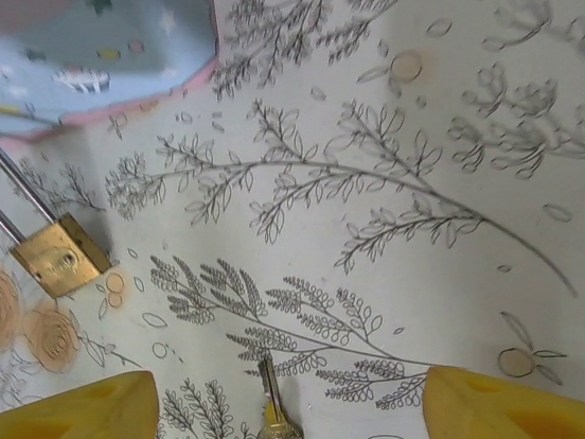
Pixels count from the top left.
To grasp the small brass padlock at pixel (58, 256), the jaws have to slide left.
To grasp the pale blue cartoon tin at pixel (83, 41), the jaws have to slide left.
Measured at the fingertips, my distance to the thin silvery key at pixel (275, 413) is forty-eight millimetres.
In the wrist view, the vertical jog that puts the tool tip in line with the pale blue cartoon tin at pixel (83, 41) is seventy-one millimetres up.
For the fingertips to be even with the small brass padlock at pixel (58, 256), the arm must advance sixty-three millimetres.
